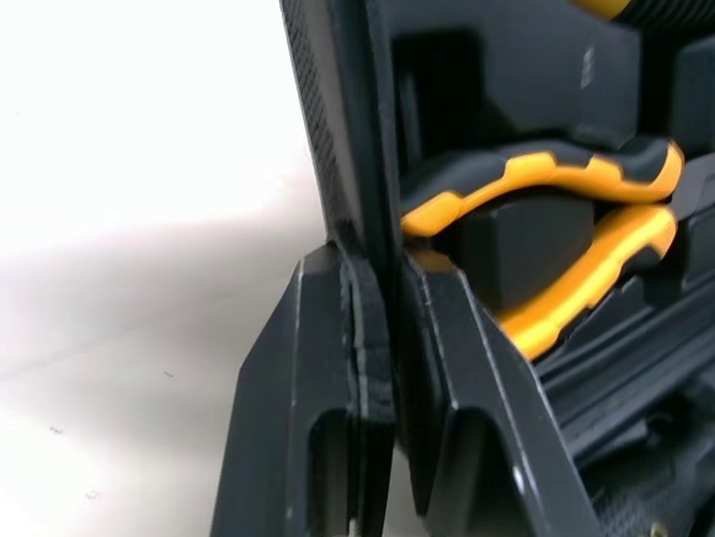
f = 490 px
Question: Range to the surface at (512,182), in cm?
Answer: 9.7 cm.

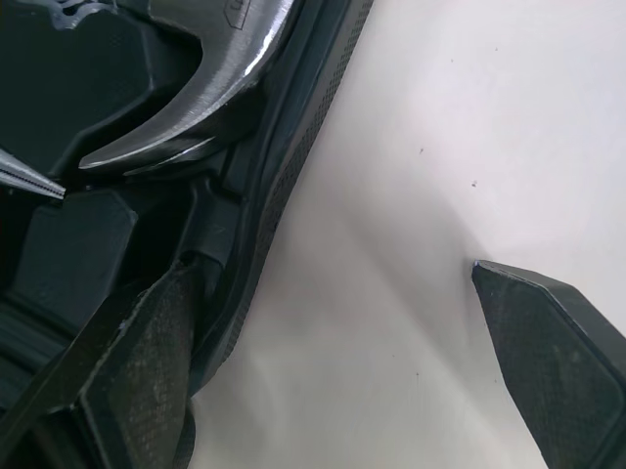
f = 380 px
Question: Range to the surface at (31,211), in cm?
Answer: 9.7 cm.

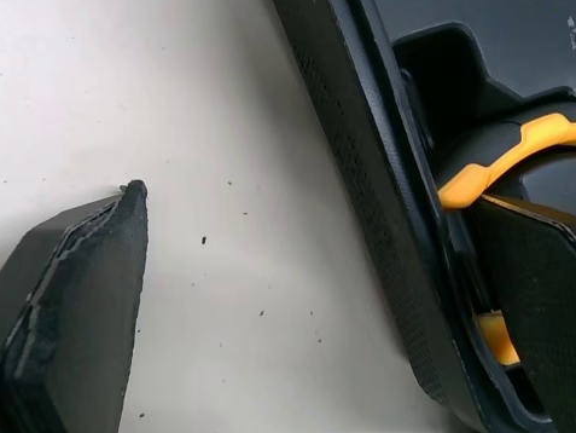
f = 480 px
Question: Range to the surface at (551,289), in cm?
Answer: 7.5 cm.

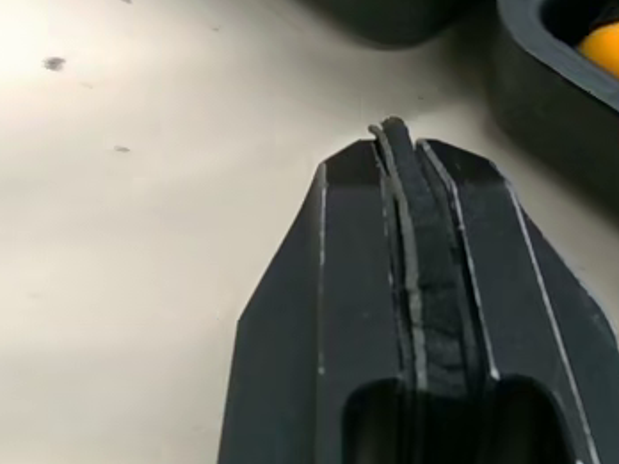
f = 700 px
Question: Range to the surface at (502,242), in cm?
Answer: 6.6 cm.

